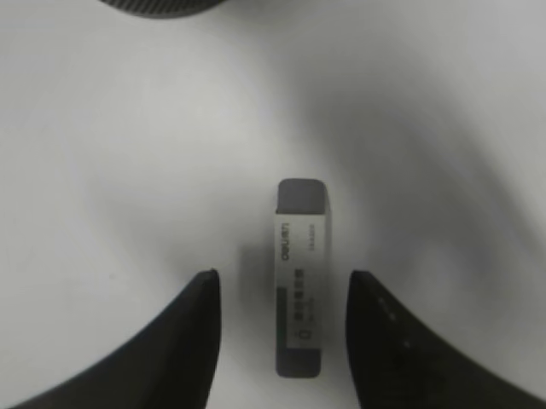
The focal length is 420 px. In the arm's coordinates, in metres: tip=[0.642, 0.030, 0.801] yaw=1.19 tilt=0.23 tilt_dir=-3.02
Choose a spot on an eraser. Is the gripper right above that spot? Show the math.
Eraser: pixel (299, 286)
Spot straight below the gripper: (289, 284)
Error right in the picture ≈ 0.003 m
Error up in the picture ≈ -0.001 m
Picture right, in the arm's axes = (cos(yaw), sin(yaw)) = (cos(1.19), sin(1.19)) = (0.372, 0.928)
Picture up, in the arm's axes = (-sin(yaw), cos(yaw)) = (-0.928, 0.372)
Move = error right × picture right + error up × picture up = 0.003 × (0.372, 0.928) + (-0.001) × (-0.928, 0.372) = (0.002, 0.002) m
Target = tip + move = (0.642, 0.030) + (0.002, 0.002) = (0.644, 0.032) m
Length of the move = √(0.002² + 0.002²) = 0.003 m
Lined up (within 0.02 m)? 0.003 < 0.02, so yes
